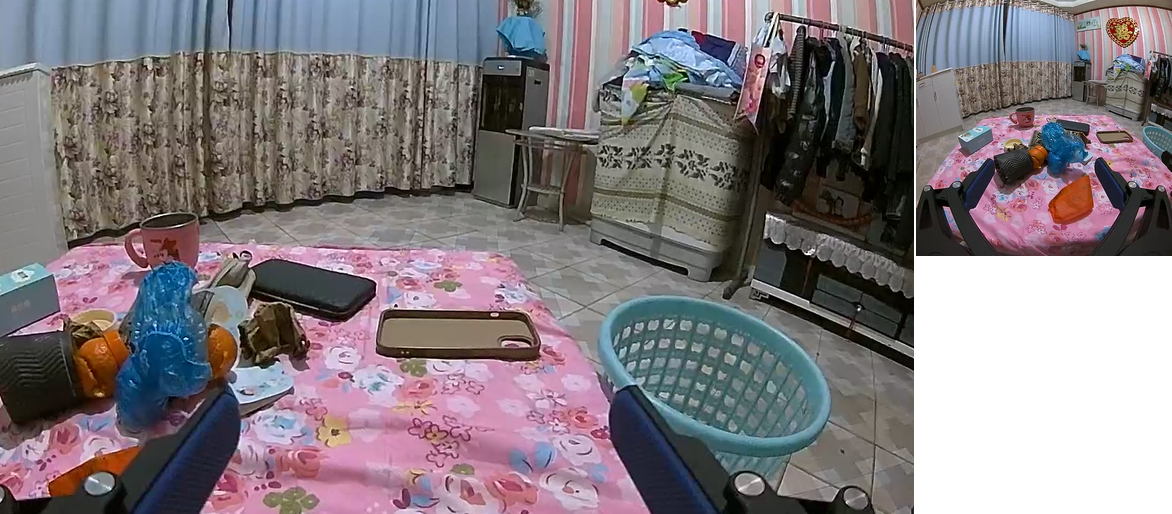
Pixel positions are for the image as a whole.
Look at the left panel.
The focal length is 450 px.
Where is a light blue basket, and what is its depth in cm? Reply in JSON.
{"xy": [715, 374], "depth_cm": 43.2}
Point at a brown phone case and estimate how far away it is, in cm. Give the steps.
Position in the image: (457, 334)
Edge pixels: (376, 334), (539, 336)
Apparent size = sqrt((539 - 376)^2 + (336 - 334)^2) = 163 px
Physical size ≈ 15.5 cm
Depth = focal length * physical size / apparent size = 450 * 15.5 / 163 = 42.8 cm
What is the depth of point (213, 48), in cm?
201.7
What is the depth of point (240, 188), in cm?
241.6
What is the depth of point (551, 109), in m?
2.90
